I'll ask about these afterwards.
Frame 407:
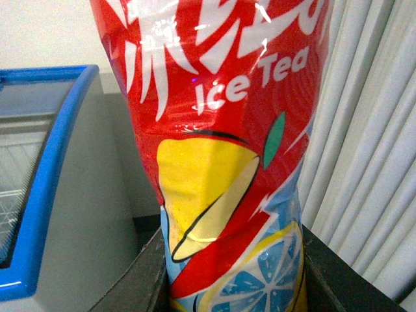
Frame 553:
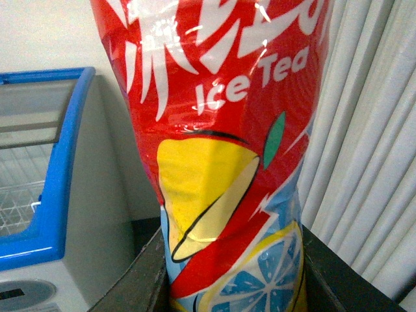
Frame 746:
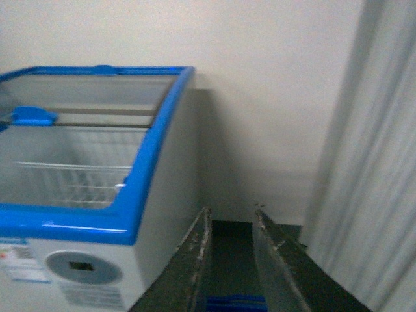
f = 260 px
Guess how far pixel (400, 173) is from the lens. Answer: 49 centimeters
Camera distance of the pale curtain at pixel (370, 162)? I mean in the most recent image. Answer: 59 centimeters
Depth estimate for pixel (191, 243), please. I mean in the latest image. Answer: 8 centimeters
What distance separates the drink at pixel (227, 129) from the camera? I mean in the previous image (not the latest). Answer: 6 centimeters
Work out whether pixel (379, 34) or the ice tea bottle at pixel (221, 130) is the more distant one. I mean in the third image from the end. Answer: pixel (379, 34)
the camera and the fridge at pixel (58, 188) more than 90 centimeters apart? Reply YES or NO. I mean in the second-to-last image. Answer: NO
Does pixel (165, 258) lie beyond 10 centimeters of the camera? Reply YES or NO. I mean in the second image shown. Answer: NO
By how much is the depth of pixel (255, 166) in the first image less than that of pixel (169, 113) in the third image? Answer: 44 centimeters
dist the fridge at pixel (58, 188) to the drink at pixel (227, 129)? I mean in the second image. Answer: 38 centimeters
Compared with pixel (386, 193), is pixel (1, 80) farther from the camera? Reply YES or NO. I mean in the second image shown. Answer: YES
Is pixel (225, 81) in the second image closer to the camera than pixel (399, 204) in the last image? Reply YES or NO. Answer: YES
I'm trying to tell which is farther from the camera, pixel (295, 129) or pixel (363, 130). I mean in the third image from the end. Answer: pixel (363, 130)
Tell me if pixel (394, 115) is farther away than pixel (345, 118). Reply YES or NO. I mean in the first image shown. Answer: NO
